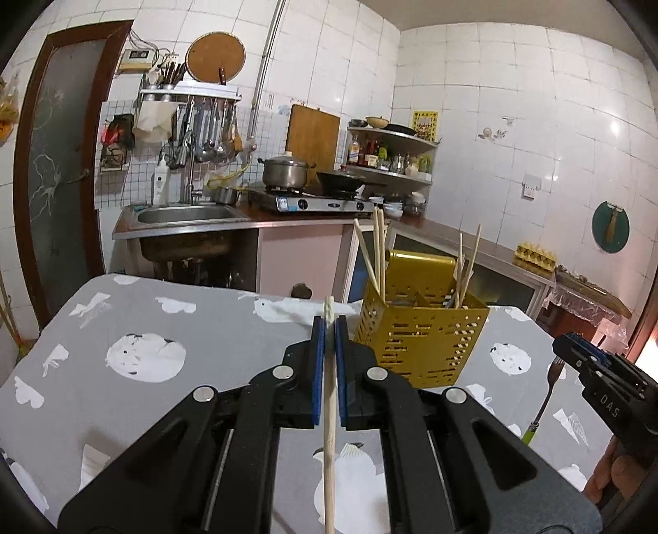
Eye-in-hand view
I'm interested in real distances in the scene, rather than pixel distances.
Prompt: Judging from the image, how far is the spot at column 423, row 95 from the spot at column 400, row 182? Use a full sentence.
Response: The distance from the spot at column 423, row 95 to the spot at column 400, row 182 is 0.87 meters.

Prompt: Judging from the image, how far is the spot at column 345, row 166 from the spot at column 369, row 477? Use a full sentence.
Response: The distance from the spot at column 345, row 166 to the spot at column 369, row 477 is 2.03 meters.

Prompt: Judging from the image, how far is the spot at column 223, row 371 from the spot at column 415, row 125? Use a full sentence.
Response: The distance from the spot at column 223, row 371 to the spot at column 415, row 125 is 2.34 meters.

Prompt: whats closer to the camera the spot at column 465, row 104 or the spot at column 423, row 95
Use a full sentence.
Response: Between the spot at column 465, row 104 and the spot at column 423, row 95, the lens is nearest to the spot at column 465, row 104.

